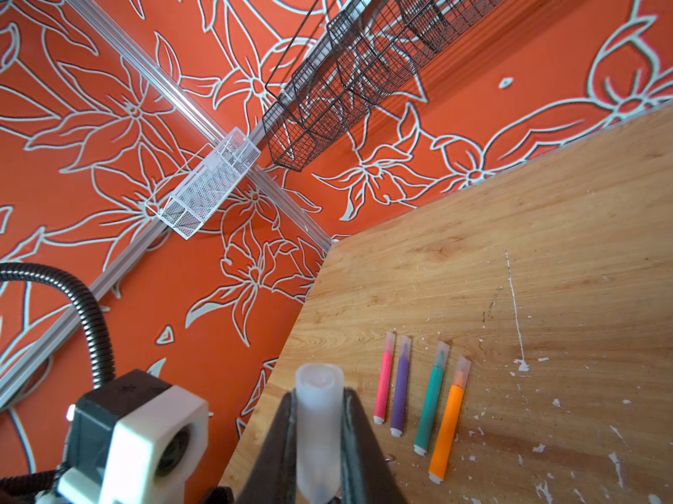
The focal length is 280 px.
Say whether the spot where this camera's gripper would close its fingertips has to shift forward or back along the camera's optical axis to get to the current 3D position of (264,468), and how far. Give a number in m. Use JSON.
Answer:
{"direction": "back", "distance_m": 0.032}

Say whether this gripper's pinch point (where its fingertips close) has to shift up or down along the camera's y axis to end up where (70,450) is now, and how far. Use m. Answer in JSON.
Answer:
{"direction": "down", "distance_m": 0.030}

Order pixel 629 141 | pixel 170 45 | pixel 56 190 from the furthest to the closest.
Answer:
pixel 170 45, pixel 56 190, pixel 629 141

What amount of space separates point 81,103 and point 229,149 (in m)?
0.339

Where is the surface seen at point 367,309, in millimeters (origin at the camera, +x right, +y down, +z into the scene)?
(62, 111, 600)

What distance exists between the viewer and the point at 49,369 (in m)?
0.494

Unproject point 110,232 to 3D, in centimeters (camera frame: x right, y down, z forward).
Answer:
(-50.2, -4.2, 59.8)

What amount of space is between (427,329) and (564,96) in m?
0.416

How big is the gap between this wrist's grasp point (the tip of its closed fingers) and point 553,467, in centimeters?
29.6

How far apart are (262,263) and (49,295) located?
0.456 m

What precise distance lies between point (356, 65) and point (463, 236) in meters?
0.363

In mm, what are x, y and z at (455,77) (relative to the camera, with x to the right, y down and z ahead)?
(210, -291, 508)

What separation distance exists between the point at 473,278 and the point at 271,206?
0.626 m

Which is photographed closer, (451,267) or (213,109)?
(451,267)

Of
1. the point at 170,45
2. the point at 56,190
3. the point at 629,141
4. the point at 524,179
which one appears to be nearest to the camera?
the point at 629,141

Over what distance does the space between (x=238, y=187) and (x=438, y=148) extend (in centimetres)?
55.3

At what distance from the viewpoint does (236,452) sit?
612mm

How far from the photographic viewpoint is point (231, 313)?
2.405 feet

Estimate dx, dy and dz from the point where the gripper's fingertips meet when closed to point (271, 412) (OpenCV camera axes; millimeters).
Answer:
(-136, 276, 516)

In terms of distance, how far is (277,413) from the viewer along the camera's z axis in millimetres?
81

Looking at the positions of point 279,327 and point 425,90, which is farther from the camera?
point 279,327

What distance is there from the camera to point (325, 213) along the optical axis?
89.3 centimetres

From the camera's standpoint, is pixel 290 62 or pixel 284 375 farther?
pixel 284 375

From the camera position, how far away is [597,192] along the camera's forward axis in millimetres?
401

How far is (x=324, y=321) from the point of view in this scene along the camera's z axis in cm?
68.9

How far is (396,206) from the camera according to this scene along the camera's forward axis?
765mm

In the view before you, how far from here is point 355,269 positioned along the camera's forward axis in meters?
0.738
